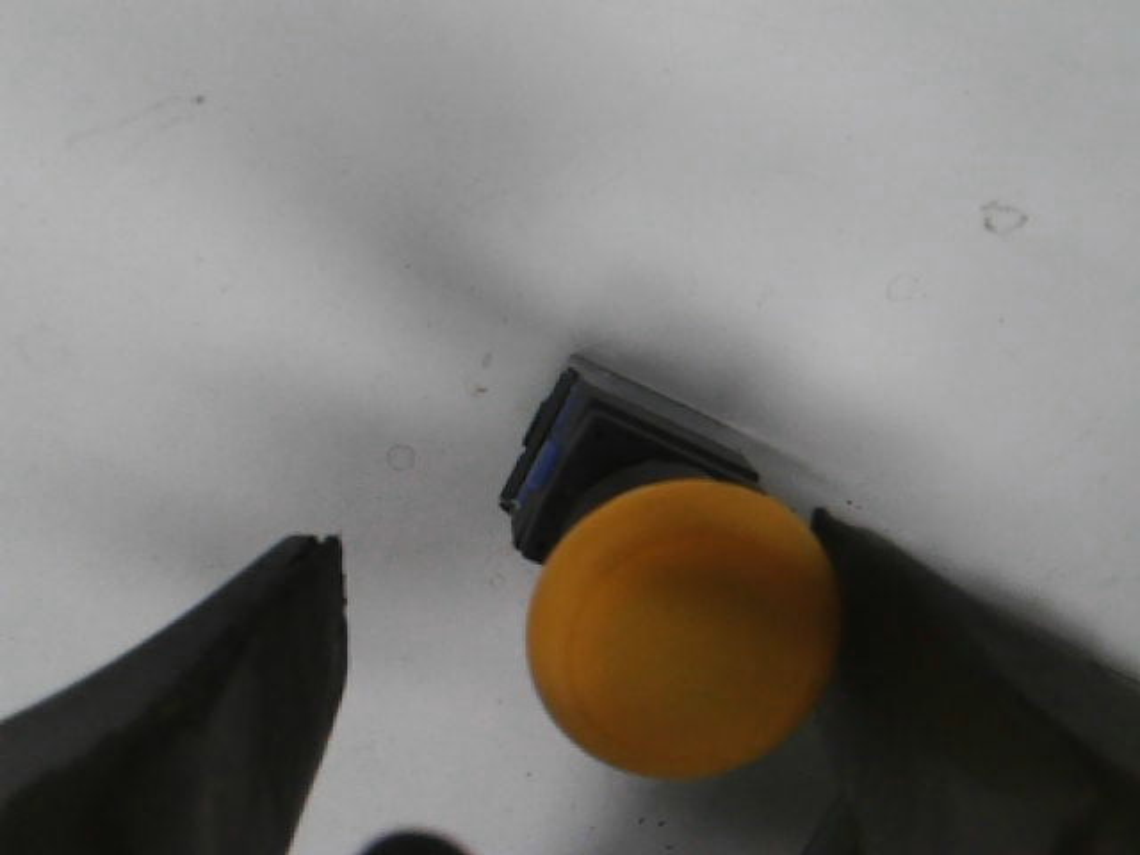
Quick one: is the yellow button under 20 mm wide? True or false?
=> false
